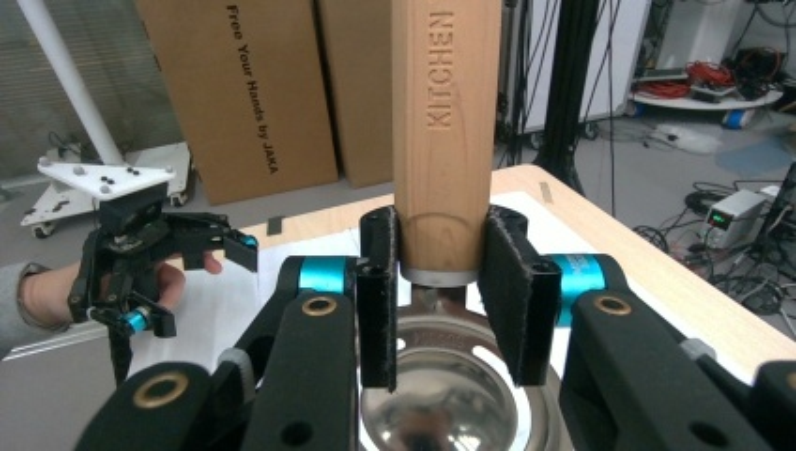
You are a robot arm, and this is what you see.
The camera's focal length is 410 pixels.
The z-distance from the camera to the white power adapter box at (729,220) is 1346 millimeters.
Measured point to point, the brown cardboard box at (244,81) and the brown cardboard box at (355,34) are 504 millimeters apart.
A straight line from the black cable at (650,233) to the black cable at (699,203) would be 335 millimeters long.
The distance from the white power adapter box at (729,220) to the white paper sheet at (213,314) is 1591 millimeters.
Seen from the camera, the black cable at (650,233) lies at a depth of 1539 millimeters.
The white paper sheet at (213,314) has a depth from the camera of 434 millimeters.
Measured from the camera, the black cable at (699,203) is 1669 millimeters away.
